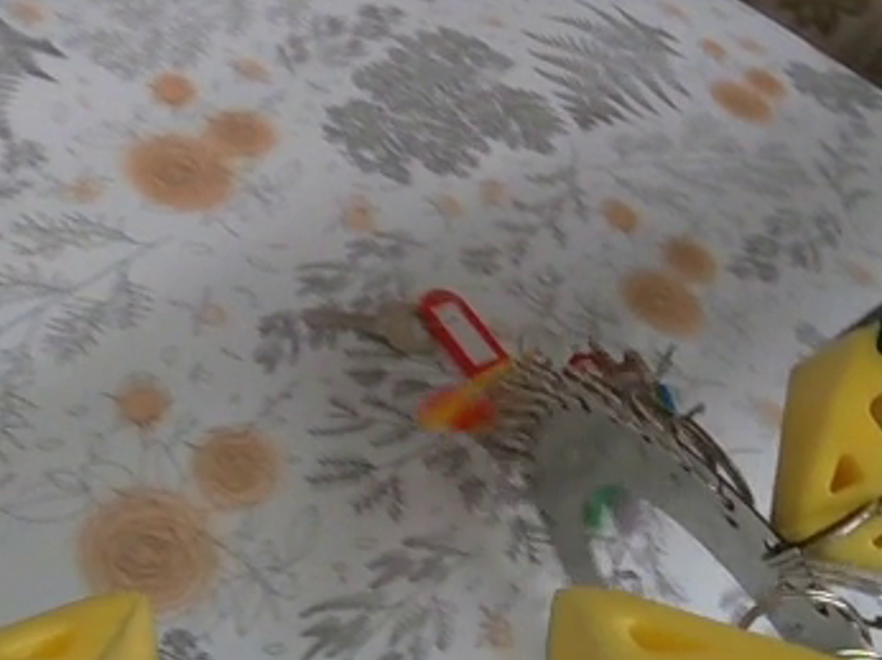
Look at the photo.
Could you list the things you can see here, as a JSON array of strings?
["patterned cloth with flowers and leaves", "key tag with a red frame", "red and yellow object", "grey curved object", "metal rings", "yellow pieces with cut-out holes"]

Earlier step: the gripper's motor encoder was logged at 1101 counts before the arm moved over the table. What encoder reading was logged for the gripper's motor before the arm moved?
The gripper's motor encoder was logged at 1101 counts.

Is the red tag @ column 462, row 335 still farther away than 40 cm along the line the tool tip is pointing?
No.

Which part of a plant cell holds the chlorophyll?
The chloroplasts.

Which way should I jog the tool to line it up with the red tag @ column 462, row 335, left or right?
Right.

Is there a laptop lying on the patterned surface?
No, there's no laptop.

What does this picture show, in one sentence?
A red-framed key tag lies among metal rings and a grey curved object on a white surface printed with orange flowers and grey leaves, with yellow pieces at the edges of the view.

